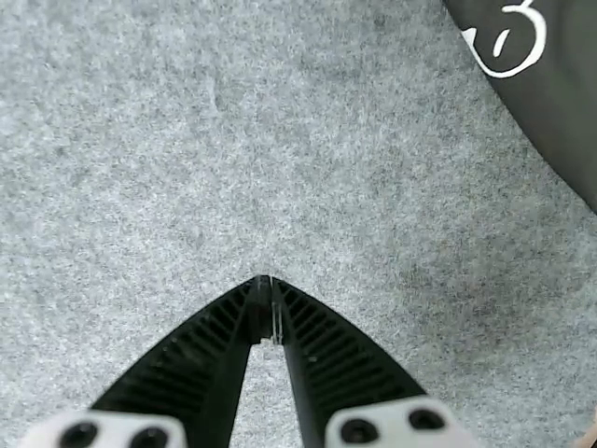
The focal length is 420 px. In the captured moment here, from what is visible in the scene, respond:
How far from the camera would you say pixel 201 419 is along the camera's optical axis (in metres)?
0.078

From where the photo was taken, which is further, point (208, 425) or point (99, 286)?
point (99, 286)

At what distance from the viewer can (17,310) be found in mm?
232

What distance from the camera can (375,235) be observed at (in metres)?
0.214

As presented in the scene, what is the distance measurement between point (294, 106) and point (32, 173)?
0.129 meters

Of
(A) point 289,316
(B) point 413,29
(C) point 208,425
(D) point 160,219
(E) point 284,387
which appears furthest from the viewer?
(E) point 284,387

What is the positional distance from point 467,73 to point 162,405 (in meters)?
0.175

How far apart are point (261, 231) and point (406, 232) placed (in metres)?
0.073

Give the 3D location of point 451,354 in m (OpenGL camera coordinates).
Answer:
(0.092, -0.076, -0.239)

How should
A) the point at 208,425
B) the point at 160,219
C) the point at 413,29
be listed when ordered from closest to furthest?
the point at 208,425
the point at 413,29
the point at 160,219

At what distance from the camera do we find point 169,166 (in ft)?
0.658

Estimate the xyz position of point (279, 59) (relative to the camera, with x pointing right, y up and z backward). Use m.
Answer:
(-0.003, 0.069, -0.184)

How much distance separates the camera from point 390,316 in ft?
0.757

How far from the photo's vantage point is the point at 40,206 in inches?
8.26

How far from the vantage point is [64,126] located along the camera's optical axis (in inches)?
7.73

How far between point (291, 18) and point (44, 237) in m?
0.160

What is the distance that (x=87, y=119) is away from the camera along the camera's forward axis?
0.195 meters

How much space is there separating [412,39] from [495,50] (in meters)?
0.035

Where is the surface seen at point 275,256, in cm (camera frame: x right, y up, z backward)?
(-0.6, -1.9, -21.8)

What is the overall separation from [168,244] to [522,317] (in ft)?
0.630

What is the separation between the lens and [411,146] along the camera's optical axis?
197 millimetres

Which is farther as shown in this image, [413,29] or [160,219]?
[160,219]

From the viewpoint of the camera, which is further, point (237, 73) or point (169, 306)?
point (169, 306)
